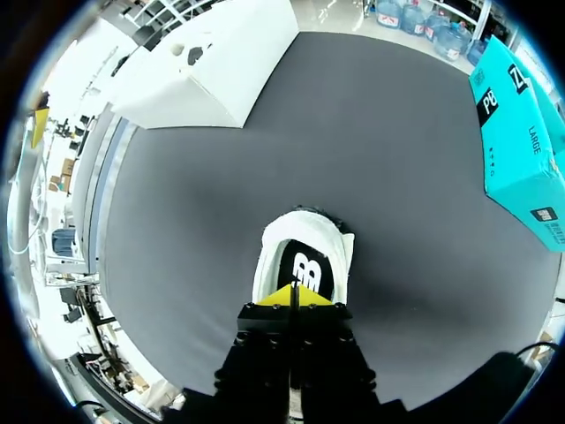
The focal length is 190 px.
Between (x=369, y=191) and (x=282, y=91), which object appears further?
(x=282, y=91)

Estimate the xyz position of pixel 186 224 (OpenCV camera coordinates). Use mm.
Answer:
(-183, 12, 273)

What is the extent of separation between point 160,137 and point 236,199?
0.299 meters

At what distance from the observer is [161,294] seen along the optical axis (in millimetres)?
279

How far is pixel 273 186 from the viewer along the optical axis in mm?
243

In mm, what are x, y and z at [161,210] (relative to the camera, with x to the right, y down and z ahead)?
(-264, -13, 294)

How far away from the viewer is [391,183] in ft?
0.685

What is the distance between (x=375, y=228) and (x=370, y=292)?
3.15 inches

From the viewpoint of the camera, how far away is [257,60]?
0.698 feet

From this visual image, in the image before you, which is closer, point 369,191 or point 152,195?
point 369,191

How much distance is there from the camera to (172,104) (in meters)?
0.202

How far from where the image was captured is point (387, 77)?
219mm

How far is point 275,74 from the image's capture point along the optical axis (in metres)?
0.265

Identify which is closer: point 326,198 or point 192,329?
point 326,198

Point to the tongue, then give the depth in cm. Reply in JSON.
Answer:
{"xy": [305, 264], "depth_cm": 17.1}

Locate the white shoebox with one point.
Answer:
(212,63)

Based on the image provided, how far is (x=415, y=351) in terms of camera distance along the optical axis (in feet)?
0.572

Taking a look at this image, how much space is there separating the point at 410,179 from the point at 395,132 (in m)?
0.071

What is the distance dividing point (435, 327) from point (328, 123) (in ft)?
1.091
